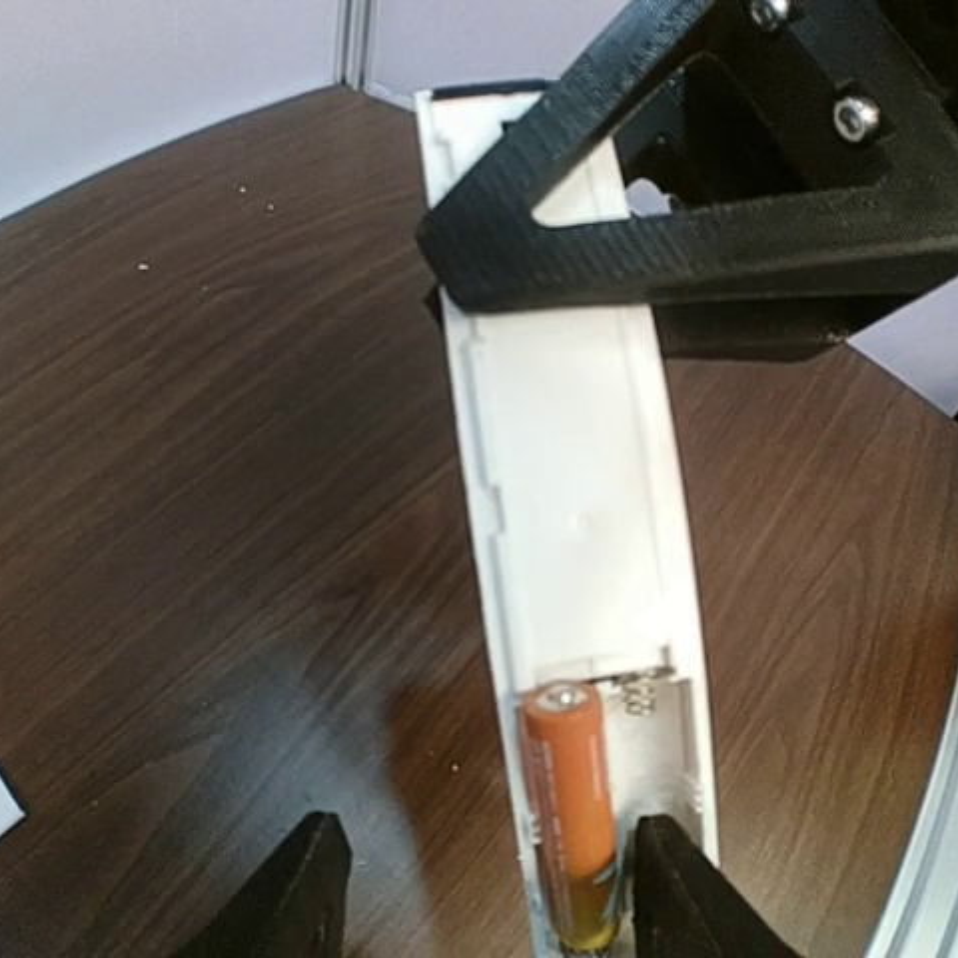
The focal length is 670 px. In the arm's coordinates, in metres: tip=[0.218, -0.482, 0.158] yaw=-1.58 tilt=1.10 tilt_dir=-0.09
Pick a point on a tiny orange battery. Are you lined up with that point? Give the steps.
Tiny orange battery: at (565, 739)
Spot straight below the gripper: (489, 847)
Gap right in the image ≈ 0.006 m
Gap up in the image ≈ 0.011 m
Image right, in the arm's axes = (cos(yaw), sin(yaw)) = (cos(-1.58), sin(-1.58)) = (-0.009, -1.000)
Image up, in the arm's axes = (-sin(yaw), cos(yaw)) = (1.000, -0.009)
Move = gap right × image right + gap up × image up = 0.006 × (-0.009, -1.000) + 0.011 × (1.000, -0.009) = (0.011, -0.006) m
New position = tip + move = (0.218, -0.482) + (0.011, -0.006) = (0.229, -0.488) m
Distance to move = √(0.011² + (-0.006)²) = 0.013 m
Lined up (within 0.02 m)? 0.013 < 0.02, so yes
